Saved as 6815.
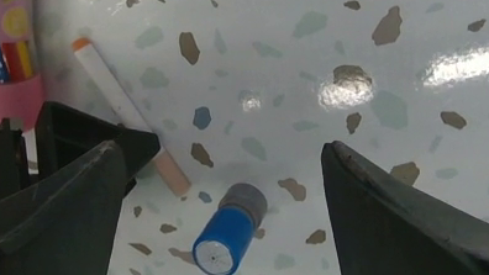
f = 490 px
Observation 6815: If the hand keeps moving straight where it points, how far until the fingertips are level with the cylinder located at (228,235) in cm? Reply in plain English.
Looks like 2.6 cm.

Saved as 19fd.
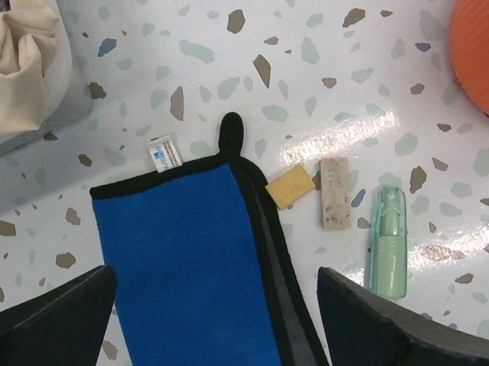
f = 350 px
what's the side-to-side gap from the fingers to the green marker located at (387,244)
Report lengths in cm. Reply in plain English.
Should be 12.3 cm to the right.

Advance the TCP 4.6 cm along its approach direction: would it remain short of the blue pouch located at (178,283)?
Yes.

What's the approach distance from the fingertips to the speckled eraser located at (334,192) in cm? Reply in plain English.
Still 10.7 cm.

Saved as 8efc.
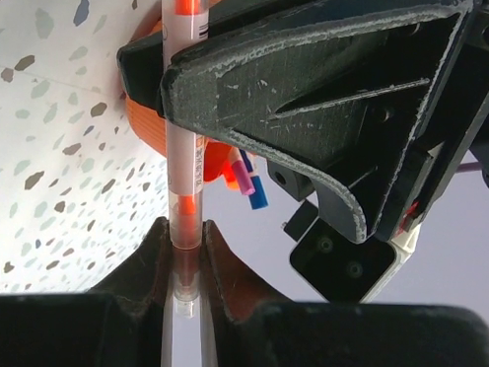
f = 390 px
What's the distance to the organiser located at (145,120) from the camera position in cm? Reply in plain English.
I'd say 30.6 cm.

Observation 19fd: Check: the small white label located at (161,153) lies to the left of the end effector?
Yes.

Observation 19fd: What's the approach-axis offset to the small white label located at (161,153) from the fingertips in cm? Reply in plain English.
14.3 cm forward.

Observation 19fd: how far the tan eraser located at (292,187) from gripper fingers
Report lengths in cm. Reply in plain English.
Looks like 13.5 cm.

